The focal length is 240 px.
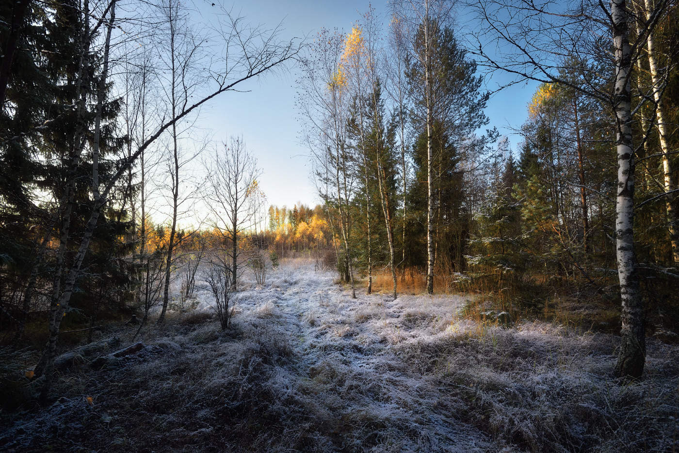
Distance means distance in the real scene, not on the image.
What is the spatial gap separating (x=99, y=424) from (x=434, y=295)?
7.77 metres

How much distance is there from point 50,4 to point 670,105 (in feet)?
31.1

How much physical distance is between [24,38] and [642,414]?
9.74 metres

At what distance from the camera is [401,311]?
666 centimetres

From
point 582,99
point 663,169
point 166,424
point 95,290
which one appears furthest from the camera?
point 582,99

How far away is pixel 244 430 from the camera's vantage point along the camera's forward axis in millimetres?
2730

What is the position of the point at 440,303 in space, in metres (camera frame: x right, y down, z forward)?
(2.88, 2.19, 6.81)

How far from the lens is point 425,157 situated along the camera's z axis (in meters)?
11.2

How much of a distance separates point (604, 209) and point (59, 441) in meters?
10.9

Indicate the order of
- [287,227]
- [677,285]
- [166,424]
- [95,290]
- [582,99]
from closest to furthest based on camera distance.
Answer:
[166,424] → [677,285] → [95,290] → [582,99] → [287,227]

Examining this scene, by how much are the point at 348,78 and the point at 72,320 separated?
34.0ft

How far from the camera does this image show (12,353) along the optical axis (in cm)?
265

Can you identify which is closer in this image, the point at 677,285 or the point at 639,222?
the point at 677,285

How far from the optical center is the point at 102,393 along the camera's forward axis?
3166mm

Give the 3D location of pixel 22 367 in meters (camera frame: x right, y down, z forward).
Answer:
(-4.10, 1.82, 3.08)

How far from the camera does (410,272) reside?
10.6m

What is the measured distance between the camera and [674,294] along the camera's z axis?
404cm

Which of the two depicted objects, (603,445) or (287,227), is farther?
(287,227)

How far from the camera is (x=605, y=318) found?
4.62 meters

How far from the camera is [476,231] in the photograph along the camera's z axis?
28.4 ft

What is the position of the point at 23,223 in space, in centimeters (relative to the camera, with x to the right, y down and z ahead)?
(-573, -6, 432)

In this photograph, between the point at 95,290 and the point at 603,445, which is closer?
the point at 603,445

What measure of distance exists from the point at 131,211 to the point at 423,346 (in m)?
9.44
